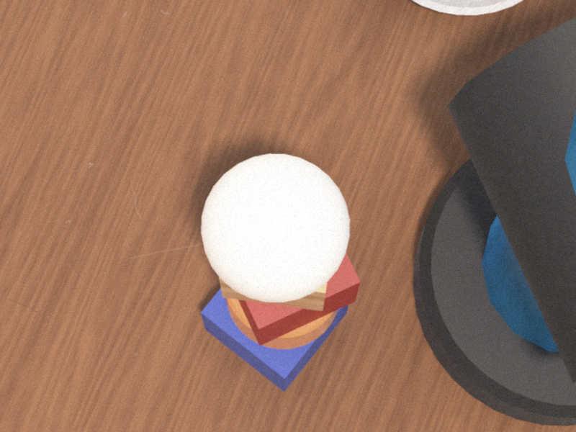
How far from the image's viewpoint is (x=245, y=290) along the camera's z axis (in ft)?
1.554

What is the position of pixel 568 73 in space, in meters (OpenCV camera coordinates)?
(0.077, -0.039, 0.458)

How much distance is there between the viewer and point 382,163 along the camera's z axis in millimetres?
648

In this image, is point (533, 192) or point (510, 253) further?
point (510, 253)

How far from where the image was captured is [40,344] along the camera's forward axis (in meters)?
0.631

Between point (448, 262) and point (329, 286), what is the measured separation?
0.084m

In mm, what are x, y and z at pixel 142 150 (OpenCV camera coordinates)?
(-56, -25, 648)

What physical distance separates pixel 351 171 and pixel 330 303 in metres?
0.111

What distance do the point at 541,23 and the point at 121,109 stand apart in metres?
0.168

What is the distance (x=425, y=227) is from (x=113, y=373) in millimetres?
129

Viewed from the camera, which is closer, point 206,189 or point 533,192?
point 533,192

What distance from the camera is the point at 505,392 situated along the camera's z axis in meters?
0.595

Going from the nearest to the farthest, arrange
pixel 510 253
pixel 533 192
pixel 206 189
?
pixel 533 192, pixel 510 253, pixel 206 189

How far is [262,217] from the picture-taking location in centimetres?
46.1

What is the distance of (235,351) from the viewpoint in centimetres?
62.7

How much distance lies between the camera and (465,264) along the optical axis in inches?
23.76

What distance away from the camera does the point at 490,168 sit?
0.481m

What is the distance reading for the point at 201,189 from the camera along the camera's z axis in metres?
0.645

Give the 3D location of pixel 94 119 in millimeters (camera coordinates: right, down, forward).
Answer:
(-75, -38, 651)

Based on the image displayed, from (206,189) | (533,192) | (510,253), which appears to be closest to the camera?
(533,192)

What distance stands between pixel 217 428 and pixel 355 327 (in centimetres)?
6.4
